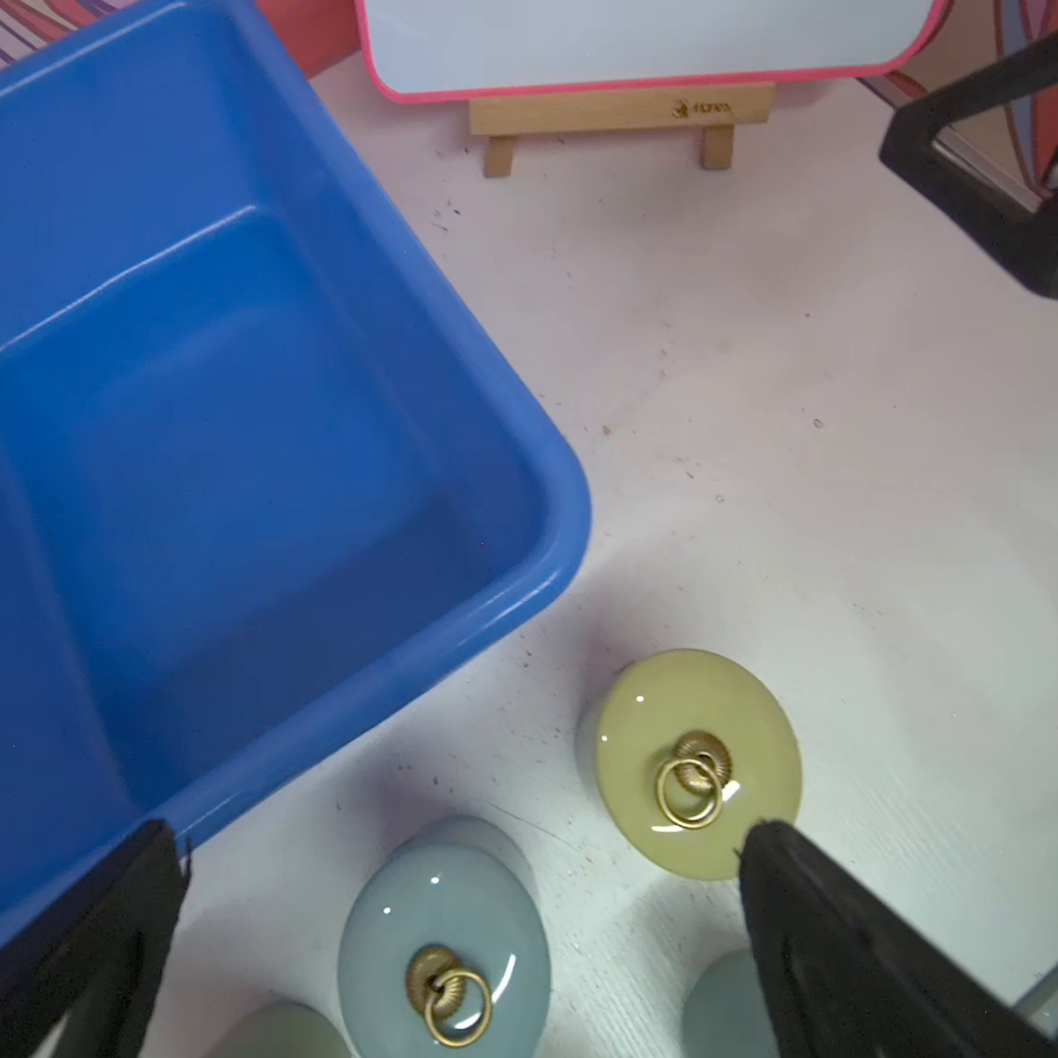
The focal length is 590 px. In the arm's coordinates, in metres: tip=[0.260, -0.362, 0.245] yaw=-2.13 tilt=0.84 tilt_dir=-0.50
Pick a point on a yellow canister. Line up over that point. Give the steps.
Yellow canister: at (700, 760)
Spot straight below the gripper: (490, 791)
Offset right in the picture ≈ 0.081 m
Offset up in the picture ≈ 0.014 m
Picture right, in the arm's axes = (cos(yaw), sin(yaw)) = (cos(-2.13), sin(-2.13)) = (-0.531, -0.848)
Picture up, in the arm's axes = (-sin(yaw), cos(yaw)) = (0.848, -0.531)
Move = offset right × picture right + offset up × picture up = 0.081 × (-0.531, -0.848) + 0.014 × (0.848, -0.531) = (-0.031, -0.076) m
Target = tip + move = (0.260, -0.362) + (-0.031, -0.076) = (0.229, -0.438) m
Distance to move = √((-0.031)² + (-0.076)²) = 0.082 m
Lined up before the move (within 0.02 m)? 0.082 ≥ 0.02, so no
